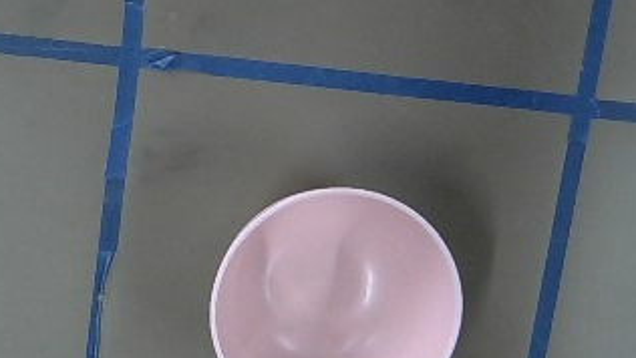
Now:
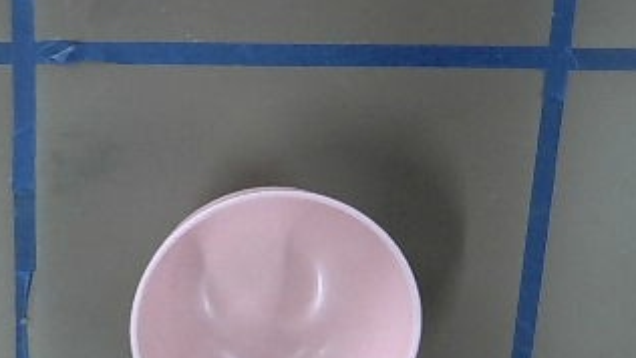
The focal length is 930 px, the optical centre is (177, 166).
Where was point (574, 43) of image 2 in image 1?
[598, 95]
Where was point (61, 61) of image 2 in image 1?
[162, 67]
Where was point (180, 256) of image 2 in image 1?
[253, 245]
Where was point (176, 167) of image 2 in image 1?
[250, 170]
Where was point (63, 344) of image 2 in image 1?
[132, 322]
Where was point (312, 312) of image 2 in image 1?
[361, 307]
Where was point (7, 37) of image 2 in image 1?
[117, 42]
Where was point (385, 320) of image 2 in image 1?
[426, 316]
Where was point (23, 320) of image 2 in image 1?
[99, 296]
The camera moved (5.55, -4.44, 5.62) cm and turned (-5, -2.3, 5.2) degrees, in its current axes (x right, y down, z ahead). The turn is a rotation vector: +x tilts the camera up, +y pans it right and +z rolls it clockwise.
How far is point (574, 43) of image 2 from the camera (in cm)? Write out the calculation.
In image 1: (598, 95)
Lens distortion: small
Corrected for the turn = (598, 95) rotated by (5, 2.3, -5.2) degrees = (637, -31)
Parallax in y = -31 - 43 = -74 px
Pixels from centre = -31 - 166 = -197 px
Depth = (focal length × move down - pixels from centre × move ahead) / parallax = (930 × (-4.44) - (-197) × 5.62) / (-74) = (-4129.2 - (-1107.14)) / (-74) = -3022.06 / (-74) = 40.8 cm
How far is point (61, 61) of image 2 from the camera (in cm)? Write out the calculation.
In image 1: (162, 67)
Lens distortion: small
Corrected for the turn = (162, 67) rotated by (5, 2.3, -5.2) degrees = (187, -16)
Parallax in x = 187 - 61 = 126 px
Pixels from centre = 187 - 177 = 10 px
Depth = (focal length × move right - pixels from centre × move ahead) / parallax = (930 × 5.55 - 10 × 5.62) / 126 = (5161.5 - 56.2) / 126 = 5105.3 / 126 = 40.5 cm
